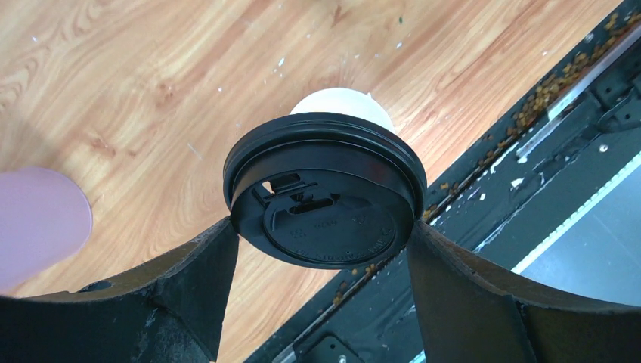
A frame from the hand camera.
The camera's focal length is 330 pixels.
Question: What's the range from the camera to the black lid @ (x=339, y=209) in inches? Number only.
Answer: 5.2

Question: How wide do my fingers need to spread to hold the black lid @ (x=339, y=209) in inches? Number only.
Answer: 3.3

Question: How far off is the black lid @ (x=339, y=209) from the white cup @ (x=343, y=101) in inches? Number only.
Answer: 5.1

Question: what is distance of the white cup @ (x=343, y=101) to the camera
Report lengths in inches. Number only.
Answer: 9.5

